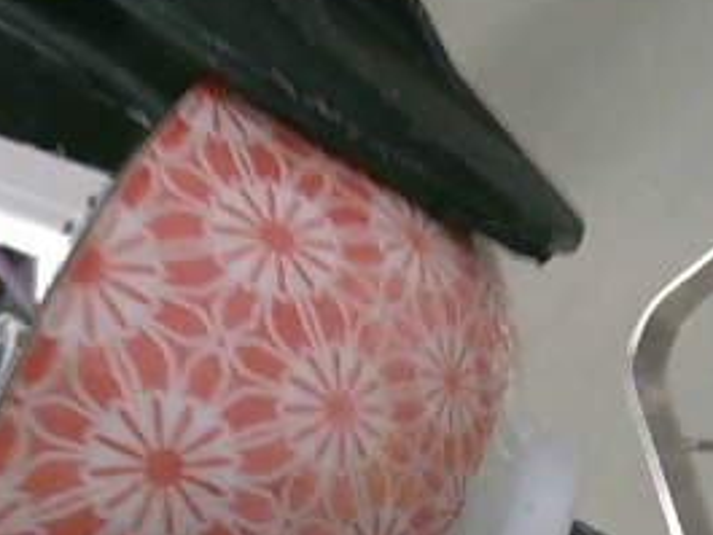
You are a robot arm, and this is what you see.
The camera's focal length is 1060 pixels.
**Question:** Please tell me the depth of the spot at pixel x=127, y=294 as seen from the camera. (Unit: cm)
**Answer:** Around 9.8 centimeters.

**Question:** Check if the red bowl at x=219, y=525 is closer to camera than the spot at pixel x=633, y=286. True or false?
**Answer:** true

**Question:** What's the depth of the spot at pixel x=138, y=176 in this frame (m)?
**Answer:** Its depth is about 0.102 meters.

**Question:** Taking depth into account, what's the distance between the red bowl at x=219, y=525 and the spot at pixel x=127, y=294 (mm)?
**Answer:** Around 23 millimeters.

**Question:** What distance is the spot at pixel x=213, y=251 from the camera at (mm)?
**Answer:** Approximately 102 millimeters.

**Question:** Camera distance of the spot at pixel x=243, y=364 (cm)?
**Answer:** I'd estimate 9.9 centimeters.

